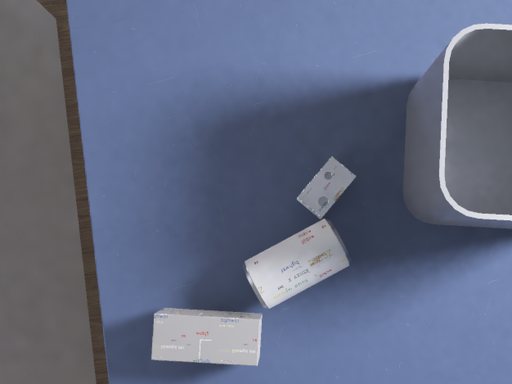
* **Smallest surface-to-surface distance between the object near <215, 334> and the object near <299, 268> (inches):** 0.5 in
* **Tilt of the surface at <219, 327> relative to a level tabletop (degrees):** 0°
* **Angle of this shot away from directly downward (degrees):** 5°
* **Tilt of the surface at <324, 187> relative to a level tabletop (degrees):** 0°
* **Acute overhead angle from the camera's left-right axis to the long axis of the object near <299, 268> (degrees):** 28°
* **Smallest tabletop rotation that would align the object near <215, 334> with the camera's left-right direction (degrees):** 3°
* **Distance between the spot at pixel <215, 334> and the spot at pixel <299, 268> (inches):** 5.0 in
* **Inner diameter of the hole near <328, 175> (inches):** 0.4 in
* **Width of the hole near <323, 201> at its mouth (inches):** 0.5 in
